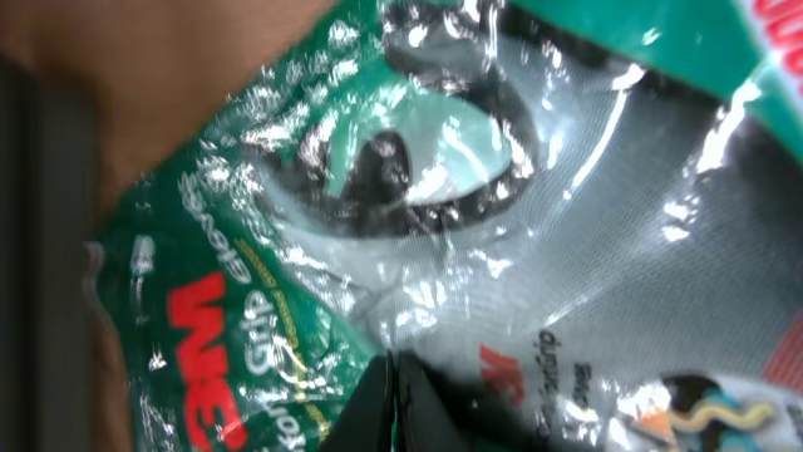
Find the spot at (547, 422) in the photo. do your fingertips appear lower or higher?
In the photo, the fingertips appear higher than the spot at (547, 422).
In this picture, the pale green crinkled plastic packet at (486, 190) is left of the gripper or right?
From what I can see, right.
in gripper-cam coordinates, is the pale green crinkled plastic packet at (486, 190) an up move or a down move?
Head up to aim at the pale green crinkled plastic packet at (486, 190).
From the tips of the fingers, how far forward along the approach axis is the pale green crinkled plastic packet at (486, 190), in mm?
Roughly 18 millimeters ahead of the tips.
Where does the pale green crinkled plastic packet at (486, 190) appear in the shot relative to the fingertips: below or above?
The pale green crinkled plastic packet at (486, 190) appears above the fingertips in the shot.
